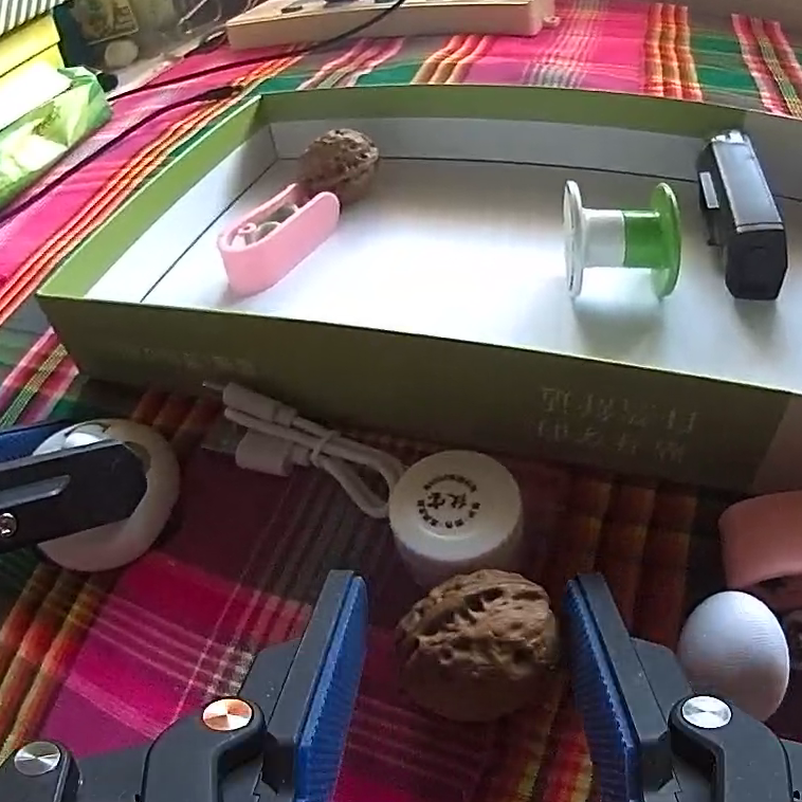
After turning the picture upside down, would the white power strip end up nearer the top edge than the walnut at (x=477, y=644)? no
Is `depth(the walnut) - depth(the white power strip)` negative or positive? negative
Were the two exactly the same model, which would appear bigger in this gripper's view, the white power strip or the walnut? the walnut
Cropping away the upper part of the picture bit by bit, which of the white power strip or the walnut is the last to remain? the walnut
